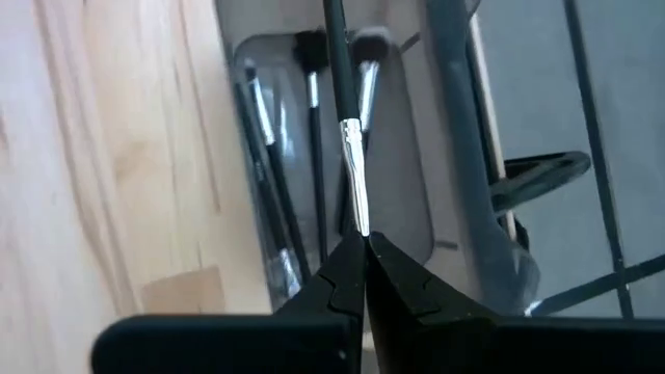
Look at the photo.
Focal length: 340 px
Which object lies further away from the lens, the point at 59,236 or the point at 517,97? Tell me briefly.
The farther one is the point at 517,97.
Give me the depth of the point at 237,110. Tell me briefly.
It's roughly 8 inches from the lens.
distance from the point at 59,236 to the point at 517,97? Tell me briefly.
Approximately 61 inches.
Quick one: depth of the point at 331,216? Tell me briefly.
Depth: 9 inches.
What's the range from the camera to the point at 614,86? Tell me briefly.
That's 61 inches.
